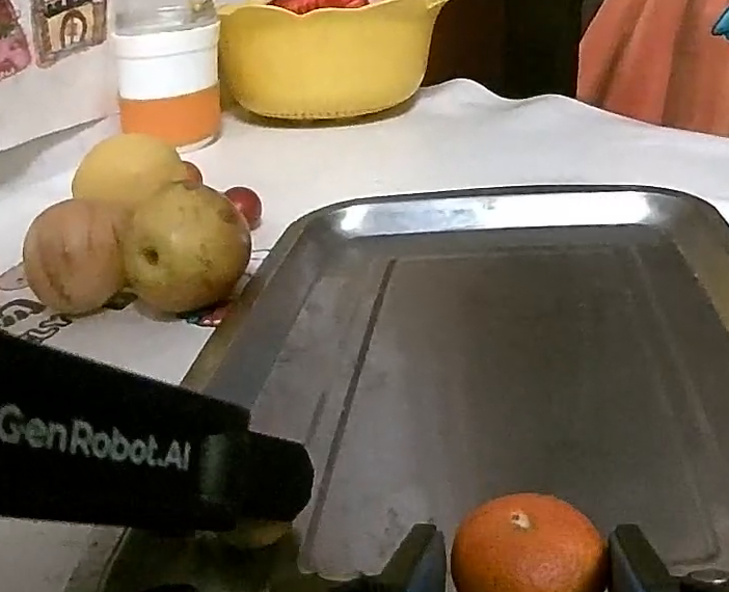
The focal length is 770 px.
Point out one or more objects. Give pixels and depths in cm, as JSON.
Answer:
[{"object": "orange mandarin", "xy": [528, 565], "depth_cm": 12.5}]

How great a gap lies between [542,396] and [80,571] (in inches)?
5.91

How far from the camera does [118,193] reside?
1.272 feet

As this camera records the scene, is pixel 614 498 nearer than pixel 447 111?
Yes

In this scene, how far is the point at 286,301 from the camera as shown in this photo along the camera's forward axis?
1.039ft

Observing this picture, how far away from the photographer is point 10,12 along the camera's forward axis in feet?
1.519

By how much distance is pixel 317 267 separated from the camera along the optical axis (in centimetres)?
35.7

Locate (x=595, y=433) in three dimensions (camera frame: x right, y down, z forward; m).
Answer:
(0.068, 0.041, 0.221)

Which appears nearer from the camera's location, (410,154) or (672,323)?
(672,323)

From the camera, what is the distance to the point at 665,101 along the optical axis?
86.8cm

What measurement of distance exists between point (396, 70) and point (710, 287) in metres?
0.378

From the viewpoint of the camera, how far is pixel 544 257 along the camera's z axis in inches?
13.55

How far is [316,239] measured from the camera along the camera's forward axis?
38.2cm

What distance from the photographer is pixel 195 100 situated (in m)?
0.564

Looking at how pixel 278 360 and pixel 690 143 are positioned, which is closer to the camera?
pixel 278 360

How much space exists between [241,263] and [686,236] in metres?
0.200

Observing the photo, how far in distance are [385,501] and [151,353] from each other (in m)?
0.128

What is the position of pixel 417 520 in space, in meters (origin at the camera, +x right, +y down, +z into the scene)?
(0.013, 0.059, 0.197)
